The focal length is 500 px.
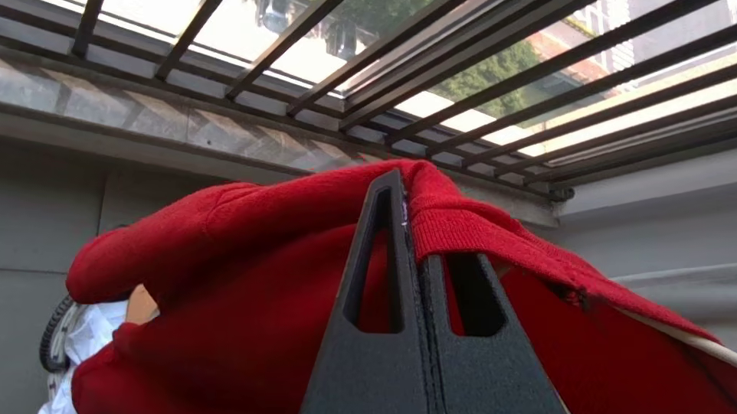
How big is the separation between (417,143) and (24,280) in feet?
2.968

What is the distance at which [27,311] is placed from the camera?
1002 mm

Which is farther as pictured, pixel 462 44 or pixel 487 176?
pixel 487 176

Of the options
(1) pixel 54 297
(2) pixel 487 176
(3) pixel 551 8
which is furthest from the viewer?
(2) pixel 487 176

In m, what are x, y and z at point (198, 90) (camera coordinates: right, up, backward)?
(-0.312, 0.213, -0.913)

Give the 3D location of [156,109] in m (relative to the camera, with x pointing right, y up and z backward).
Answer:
(-0.398, 0.184, -0.933)

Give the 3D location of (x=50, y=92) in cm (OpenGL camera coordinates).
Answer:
(-53.5, 19.4, -83.2)

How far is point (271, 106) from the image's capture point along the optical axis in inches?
40.71

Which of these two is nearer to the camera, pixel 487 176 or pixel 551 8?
pixel 551 8

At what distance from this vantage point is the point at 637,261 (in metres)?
1.446

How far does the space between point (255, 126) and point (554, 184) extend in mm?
988

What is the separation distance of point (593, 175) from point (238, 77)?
1.130 metres

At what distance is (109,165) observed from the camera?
110.7 centimetres

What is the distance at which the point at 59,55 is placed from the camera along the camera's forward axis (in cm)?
77.3

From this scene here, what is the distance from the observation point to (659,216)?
1.431 m

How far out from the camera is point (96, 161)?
109.7cm

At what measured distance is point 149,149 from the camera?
1.003 metres

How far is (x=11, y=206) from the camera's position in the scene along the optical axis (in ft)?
3.307

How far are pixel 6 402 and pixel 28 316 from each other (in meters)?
0.165

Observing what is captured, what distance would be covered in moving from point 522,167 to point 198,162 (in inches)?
34.88

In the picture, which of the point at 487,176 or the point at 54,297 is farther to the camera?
the point at 487,176

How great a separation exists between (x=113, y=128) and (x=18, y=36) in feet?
0.662

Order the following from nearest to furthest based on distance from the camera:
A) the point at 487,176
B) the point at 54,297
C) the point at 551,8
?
the point at 551,8, the point at 54,297, the point at 487,176
